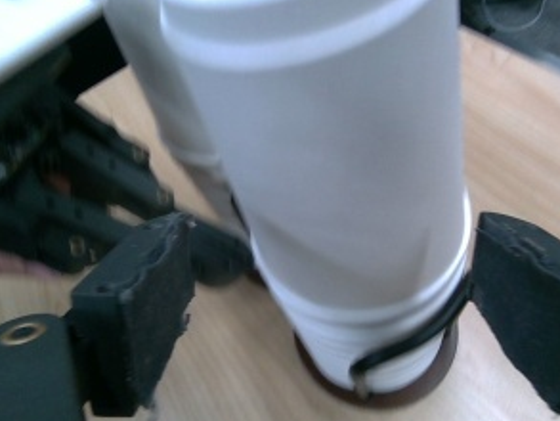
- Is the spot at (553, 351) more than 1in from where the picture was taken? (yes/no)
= yes
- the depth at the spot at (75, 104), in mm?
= 175
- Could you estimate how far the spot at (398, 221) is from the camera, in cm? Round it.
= 13
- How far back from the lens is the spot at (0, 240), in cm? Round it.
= 15
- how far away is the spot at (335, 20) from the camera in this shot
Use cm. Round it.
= 9
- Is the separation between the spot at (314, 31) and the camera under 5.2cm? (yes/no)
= no
